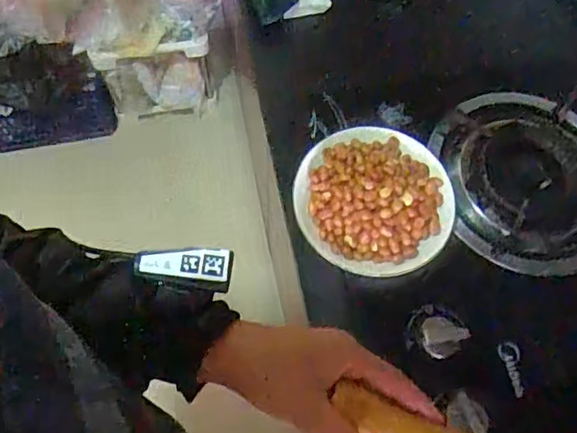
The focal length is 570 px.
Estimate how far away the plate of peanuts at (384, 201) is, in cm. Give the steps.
Edge pixels: (292, 199), (454, 199)
True size ~ 18.3 cm
Size in pixels = 454 - 292 = 162 px
Depth = focal length * true size / size in pixels = 570 * 18.3 / 162 = 64.4 cm
